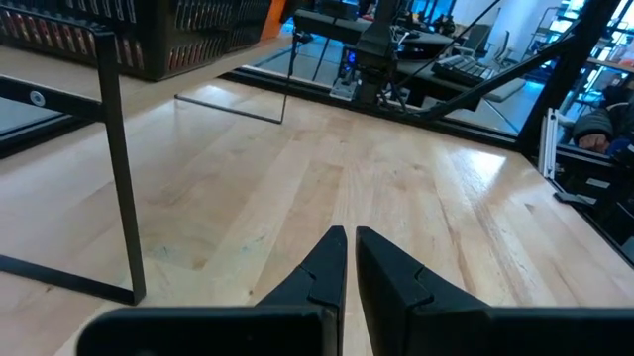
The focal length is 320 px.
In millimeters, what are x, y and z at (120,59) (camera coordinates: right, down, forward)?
(-118, -72, 188)

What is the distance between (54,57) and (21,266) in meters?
0.165

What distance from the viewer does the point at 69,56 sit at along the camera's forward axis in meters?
0.194

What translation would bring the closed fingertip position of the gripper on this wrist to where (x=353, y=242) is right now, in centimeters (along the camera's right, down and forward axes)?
(2.5, 4.6, 22.7)

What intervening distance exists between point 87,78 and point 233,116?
40.1 centimetres

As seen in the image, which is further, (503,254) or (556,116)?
(556,116)

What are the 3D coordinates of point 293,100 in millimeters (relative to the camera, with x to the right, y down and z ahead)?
(-58, -183, 724)

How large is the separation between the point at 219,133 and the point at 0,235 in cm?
29.3

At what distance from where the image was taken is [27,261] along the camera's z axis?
0.820ft

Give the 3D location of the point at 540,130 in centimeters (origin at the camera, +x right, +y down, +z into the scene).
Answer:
(47.2, -11.0, 67.9)

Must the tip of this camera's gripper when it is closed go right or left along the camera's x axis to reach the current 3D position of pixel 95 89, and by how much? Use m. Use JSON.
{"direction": "left", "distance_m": 0.130}

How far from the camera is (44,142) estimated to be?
0.386 m

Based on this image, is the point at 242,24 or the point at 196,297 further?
the point at 242,24

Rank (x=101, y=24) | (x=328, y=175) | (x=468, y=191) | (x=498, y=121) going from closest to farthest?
(x=101, y=24) < (x=328, y=175) < (x=468, y=191) < (x=498, y=121)

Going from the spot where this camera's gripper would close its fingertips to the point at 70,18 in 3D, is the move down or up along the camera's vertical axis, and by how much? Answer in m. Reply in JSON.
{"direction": "up", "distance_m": 0.107}

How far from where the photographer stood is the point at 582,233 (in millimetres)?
454

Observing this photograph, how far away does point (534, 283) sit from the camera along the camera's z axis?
1.126 feet

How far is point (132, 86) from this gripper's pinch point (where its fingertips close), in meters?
0.159

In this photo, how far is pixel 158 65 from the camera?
191mm

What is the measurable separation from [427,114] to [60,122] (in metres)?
0.667

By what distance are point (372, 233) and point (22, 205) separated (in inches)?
13.93

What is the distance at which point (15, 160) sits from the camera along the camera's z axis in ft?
1.143

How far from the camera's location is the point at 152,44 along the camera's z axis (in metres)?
0.182

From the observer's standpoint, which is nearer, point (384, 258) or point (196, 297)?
point (384, 258)

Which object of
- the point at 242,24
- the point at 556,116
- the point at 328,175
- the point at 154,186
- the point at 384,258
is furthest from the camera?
the point at 556,116

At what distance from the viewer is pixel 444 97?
93.8 cm

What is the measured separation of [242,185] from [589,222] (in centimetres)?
52.5
